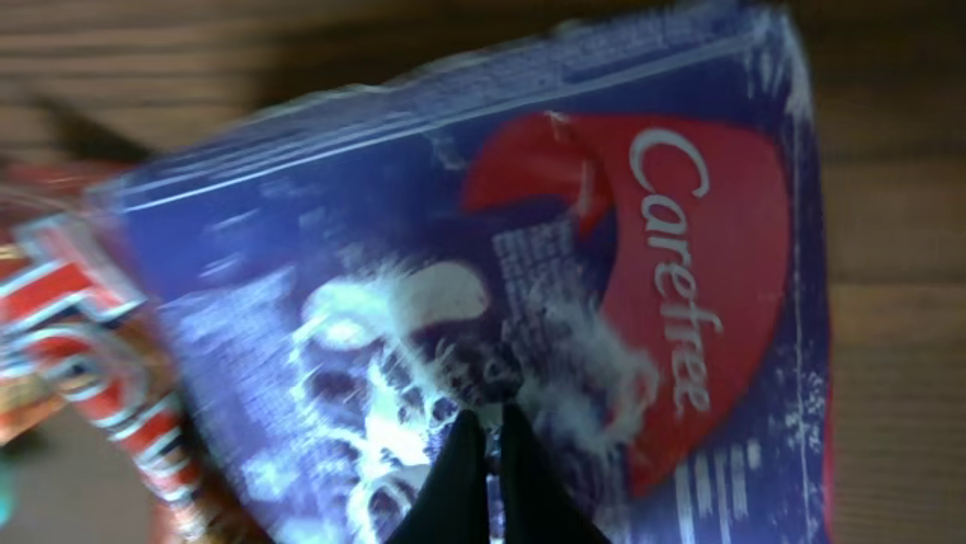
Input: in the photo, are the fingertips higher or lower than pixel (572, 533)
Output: higher
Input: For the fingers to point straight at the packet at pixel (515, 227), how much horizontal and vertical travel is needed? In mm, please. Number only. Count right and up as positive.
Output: [7, 42]
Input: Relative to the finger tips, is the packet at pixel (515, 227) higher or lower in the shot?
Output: higher
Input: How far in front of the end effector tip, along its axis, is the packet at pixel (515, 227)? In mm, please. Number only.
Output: 11
